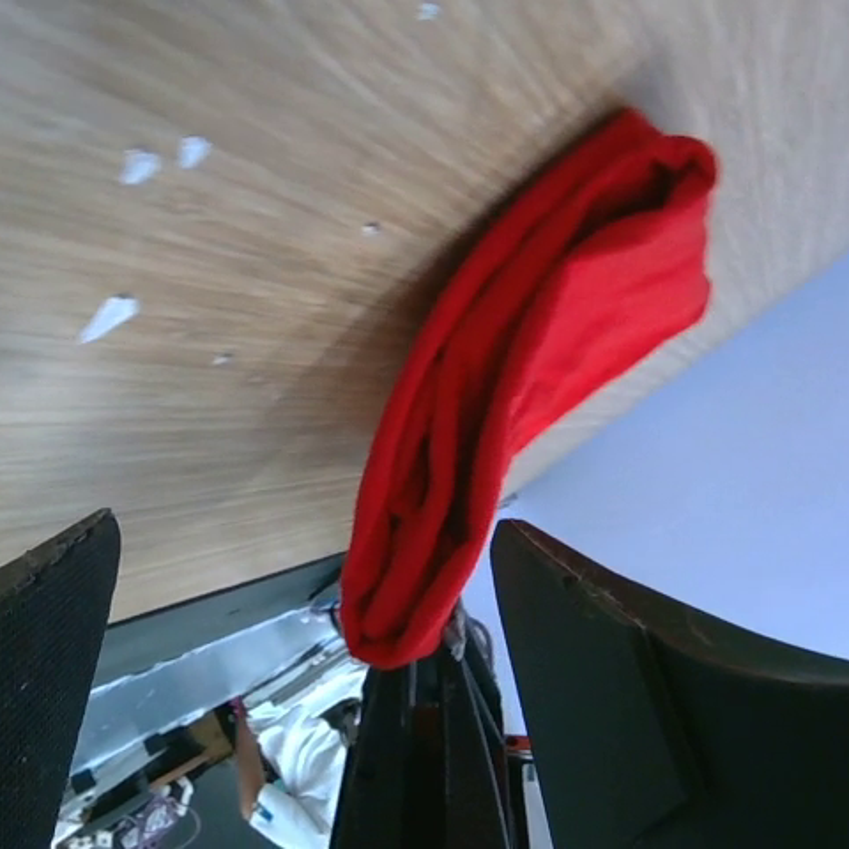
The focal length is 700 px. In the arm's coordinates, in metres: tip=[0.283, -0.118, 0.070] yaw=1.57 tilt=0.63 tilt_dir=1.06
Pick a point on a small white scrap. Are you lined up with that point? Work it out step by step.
Small white scrap: at (121, 308)
Going straight down, the gripper lands at: (180, 314)
Offset right in the image ≈ -0.012 m
Offset up in the image ≈ 0.013 m
Image right, in the arm's axes = (cos(yaw), sin(yaw)) = (cos(1.57), sin(1.57)) = (0.001, 1.000)
Image up, in the arm's axes = (-sin(yaw), cos(yaw)) = (-1.000, 0.001)
Move = offset right × image right + offset up × image up = -0.012 × (0.001, 1.000) + 0.013 × (-1.000, 0.001) = (-0.013, -0.012) m
New position = tip + move = (0.283, -0.118) + (-0.013, -0.012) = (0.270, -0.130) m
Length of the move = √((-0.013)² + (-0.012)²) = 0.018 m
Lined up (within 0.02 m)? 0.018 < 0.02, so yes
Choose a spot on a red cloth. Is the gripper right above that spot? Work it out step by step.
Red cloth: at (584, 275)
Going straight down, the gripper lands at: (180, 314)
Offset right in the image ≈ 0.110 m
Offset up in the image ≈ -0.024 m (as if seen from straight overhead; perspective puts the point's pixel above the landing spot)
Image right, in the arm's axes = (cos(yaw), sin(yaw)) = (cos(1.57), sin(1.57)) = (0.001, 1.000)
Image up, in the arm's axes = (-sin(yaw), cos(yaw)) = (-1.000, 0.001)
Move = offset right × image right + offset up × image up = 0.110 × (0.001, 1.000) + (-0.024) × (-1.000, 0.001) = (0.024, 0.110) m
New position = tip + move = (0.283, -0.118) + (0.024, 0.110) = (0.307, -0.008) m
Length of the move = √(0.024² + 0.110²) = 0.113 m
Lined up (within 0.02 m)? 0.113 ≥ 0.02, so no
